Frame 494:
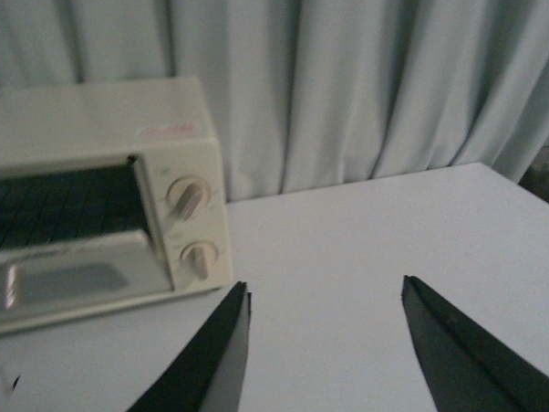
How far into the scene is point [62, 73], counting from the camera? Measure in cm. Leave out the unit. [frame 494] 41.9
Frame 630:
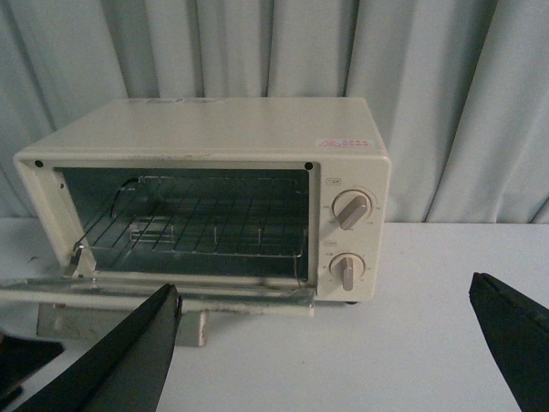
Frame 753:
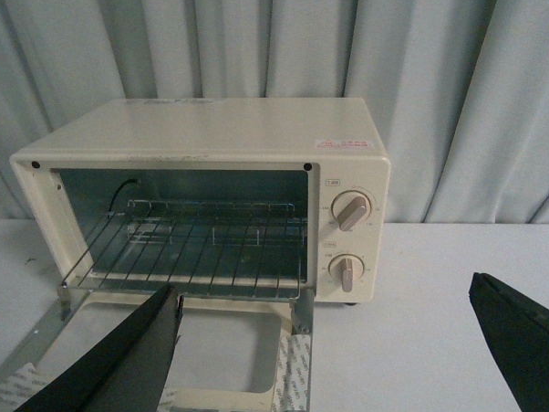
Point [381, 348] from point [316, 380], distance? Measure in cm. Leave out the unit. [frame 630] 8.2
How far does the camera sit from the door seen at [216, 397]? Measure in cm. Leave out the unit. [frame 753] 34.7
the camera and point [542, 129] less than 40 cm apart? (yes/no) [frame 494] no
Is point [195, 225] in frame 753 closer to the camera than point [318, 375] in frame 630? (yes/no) no
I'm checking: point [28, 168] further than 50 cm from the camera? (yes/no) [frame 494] no
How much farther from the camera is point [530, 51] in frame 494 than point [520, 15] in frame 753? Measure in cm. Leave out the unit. 16.1
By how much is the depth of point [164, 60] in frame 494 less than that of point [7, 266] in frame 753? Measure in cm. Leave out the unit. 7.4
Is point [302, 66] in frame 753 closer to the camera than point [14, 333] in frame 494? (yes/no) no
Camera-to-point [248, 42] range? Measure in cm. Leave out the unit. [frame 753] 44.9
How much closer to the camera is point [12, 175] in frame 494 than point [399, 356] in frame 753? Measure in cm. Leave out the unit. 10.5
